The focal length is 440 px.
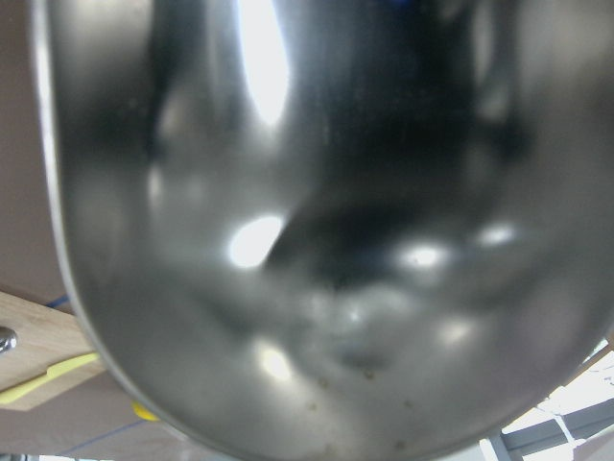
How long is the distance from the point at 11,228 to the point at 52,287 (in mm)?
100

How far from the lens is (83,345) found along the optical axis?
0.530 m

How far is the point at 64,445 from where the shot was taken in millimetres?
864

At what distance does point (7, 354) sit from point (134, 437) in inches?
20.34

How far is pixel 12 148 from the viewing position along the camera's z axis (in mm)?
313

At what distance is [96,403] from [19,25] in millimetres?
651

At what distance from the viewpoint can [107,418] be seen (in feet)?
2.609

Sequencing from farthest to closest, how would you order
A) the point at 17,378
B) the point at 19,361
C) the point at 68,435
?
the point at 68,435, the point at 17,378, the point at 19,361

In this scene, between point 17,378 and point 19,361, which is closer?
point 19,361

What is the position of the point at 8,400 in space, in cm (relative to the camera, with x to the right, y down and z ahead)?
(-39.7, 22.6, 58.4)

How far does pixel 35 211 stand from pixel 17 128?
89 mm

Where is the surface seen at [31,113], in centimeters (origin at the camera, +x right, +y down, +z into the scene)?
(-18.5, -7.7, 29.5)

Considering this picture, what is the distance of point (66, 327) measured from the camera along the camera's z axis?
1.612 feet

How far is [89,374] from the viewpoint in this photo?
0.595m

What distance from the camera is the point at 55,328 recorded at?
19.24 inches

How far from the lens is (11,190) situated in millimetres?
344

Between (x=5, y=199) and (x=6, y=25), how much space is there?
0.152 m

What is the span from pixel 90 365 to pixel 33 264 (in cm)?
21.1

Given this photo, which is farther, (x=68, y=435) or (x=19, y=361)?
(x=68, y=435)

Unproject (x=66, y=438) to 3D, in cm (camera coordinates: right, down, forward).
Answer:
(-45.7, 39.6, 83.6)

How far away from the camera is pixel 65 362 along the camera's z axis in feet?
1.805

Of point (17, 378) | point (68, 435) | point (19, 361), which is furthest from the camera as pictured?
point (68, 435)
